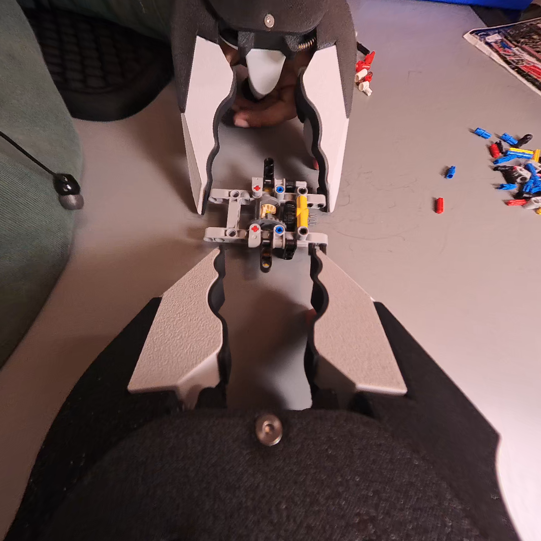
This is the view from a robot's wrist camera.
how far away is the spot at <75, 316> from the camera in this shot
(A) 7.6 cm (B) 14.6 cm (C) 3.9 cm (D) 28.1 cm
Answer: (B)
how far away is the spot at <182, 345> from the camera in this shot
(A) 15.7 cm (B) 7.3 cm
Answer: (B)
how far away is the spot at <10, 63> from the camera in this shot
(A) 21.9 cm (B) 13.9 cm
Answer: (B)
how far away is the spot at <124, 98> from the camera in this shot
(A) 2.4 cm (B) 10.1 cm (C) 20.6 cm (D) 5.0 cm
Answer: (C)
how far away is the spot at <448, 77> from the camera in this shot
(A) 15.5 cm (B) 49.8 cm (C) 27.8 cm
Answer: (C)
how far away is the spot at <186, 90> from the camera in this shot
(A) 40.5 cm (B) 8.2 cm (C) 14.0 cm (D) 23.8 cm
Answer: (C)
